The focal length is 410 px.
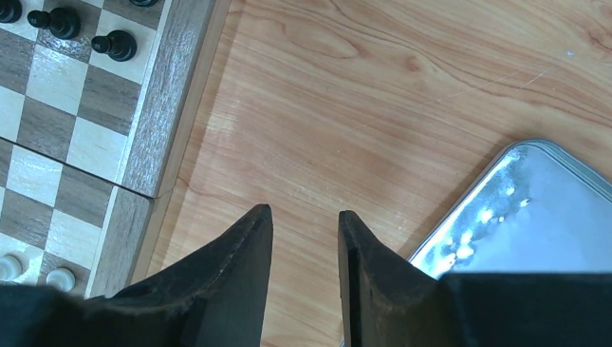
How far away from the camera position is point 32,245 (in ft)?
0.822

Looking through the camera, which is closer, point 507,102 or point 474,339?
point 474,339

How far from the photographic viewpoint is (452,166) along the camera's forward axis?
9.21 inches

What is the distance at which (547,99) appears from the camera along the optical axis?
21.8 cm

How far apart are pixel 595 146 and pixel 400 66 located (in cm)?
11.9

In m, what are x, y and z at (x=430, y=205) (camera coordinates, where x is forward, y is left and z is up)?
(0.241, -0.075, -0.019)

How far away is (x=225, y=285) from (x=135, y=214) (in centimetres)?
17.7

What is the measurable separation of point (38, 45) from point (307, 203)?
171 millimetres

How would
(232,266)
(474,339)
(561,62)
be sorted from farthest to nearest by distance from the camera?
(561,62) → (232,266) → (474,339)

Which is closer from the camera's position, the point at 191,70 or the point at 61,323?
the point at 61,323

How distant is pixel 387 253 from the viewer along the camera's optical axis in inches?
3.78

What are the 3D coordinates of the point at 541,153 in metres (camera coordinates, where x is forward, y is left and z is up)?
(0.223, -0.132, 0.011)

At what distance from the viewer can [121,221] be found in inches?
9.41

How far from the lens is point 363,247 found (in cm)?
9.9

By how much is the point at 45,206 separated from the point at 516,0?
288 mm

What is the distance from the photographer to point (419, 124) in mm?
230

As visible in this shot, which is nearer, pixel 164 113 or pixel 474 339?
pixel 474 339

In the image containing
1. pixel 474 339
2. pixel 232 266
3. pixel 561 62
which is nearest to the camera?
pixel 474 339

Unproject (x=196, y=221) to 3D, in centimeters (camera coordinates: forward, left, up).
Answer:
(26.2, 6.9, -3.1)

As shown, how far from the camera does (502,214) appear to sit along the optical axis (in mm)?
234

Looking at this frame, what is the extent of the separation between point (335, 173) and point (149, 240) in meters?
0.121

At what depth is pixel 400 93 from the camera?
22.7 centimetres

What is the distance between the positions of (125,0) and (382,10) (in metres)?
0.134
